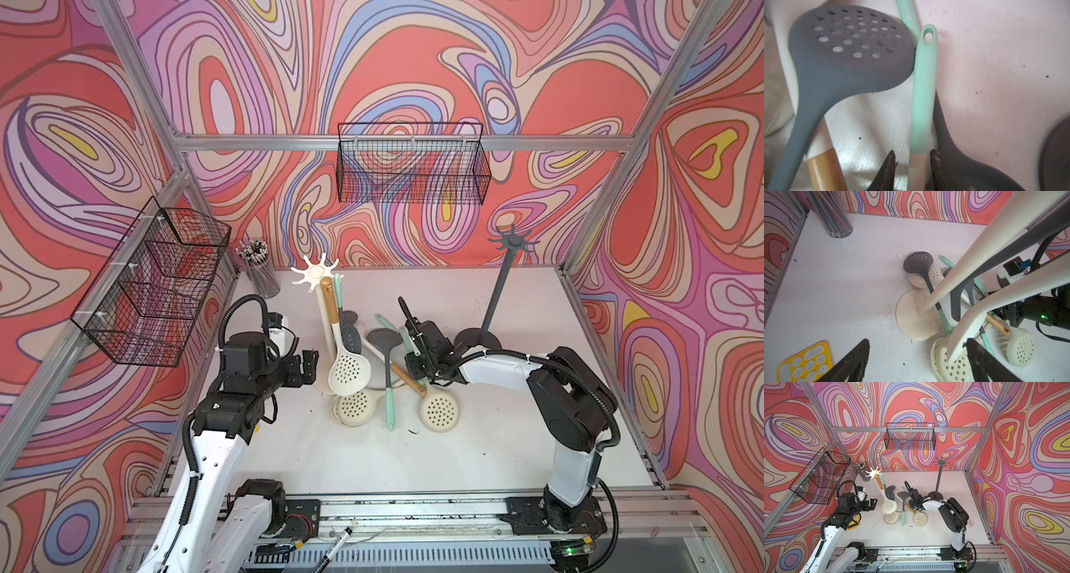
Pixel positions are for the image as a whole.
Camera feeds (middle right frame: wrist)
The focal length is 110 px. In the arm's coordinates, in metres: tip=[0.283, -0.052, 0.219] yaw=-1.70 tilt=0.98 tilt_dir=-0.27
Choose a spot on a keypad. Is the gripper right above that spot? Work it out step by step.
Keypad: at (805, 361)
Going straight down, the gripper lands at: (901, 346)
Error right in the image: about -0.196 m
Error up in the image: about -0.027 m
Image right, in the arm's axes = (cos(yaw), sin(yaw)) = (cos(-1.70), sin(-1.70)) = (-0.129, -0.992)
Image up, in the arm's axes = (-sin(yaw), cos(yaw)) = (0.992, -0.129)
Move = error right * image right + error up * image up = -0.196 * (-0.129, -0.992) + (-0.027) * (0.992, -0.129) = (-0.001, 0.198) m
Target = tip + move = (0.283, -0.052) + (-0.001, 0.198) = (0.282, 0.146) m
Length of the move = sqrt((-0.001)^2 + 0.198^2) = 0.198 m
Lined up (within 0.02 m)? 0.198 >= 0.02, so no
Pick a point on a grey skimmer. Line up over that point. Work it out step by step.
Grey skimmer: at (918, 262)
Going straight down, the gripper lands at: (901, 346)
Error right in the image: about 0.033 m
Error up in the image: about 0.219 m
Image right, in the arm's axes = (cos(yaw), sin(yaw)) = (cos(-1.70), sin(-1.70)) = (-0.129, -0.992)
Image up, in the arm's axes = (-sin(yaw), cos(yaw)) = (0.992, -0.129)
Move = error right * image right + error up * image up = 0.033 * (-0.129, -0.992) + 0.219 * (0.992, -0.129) = (0.213, -0.061) m
Target = tip + move = (0.283, -0.052) + (0.213, -0.061) = (0.496, -0.113) m
Length of the move = sqrt(0.213^2 + (-0.061)^2) = 0.222 m
Lined up already (within 0.02 m)? 0.222 >= 0.02, so no
